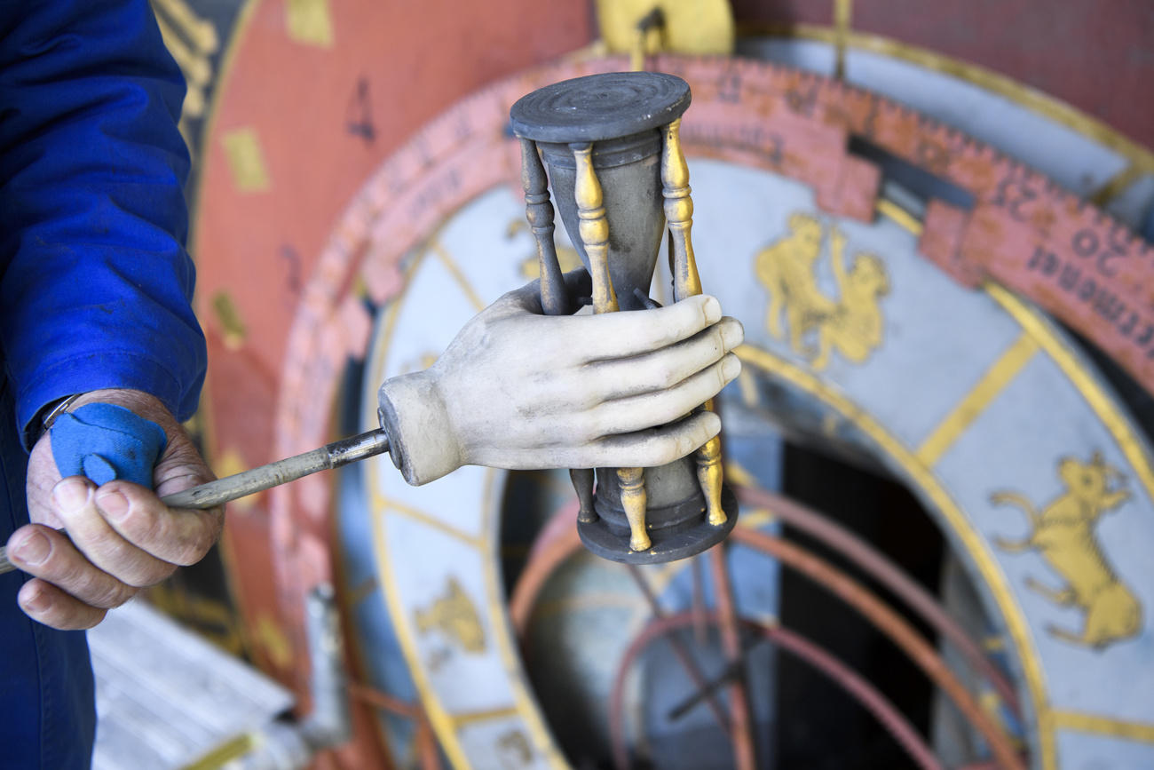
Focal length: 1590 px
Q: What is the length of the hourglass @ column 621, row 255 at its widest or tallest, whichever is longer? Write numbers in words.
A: twenty-seven centimetres
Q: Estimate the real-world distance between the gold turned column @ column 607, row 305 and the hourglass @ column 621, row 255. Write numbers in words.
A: four centimetres
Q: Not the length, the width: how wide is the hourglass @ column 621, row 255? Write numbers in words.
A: eight centimetres
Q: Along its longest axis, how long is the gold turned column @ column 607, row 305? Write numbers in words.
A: twenty-two centimetres
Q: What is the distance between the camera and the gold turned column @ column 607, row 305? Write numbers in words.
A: eighty-six centimetres
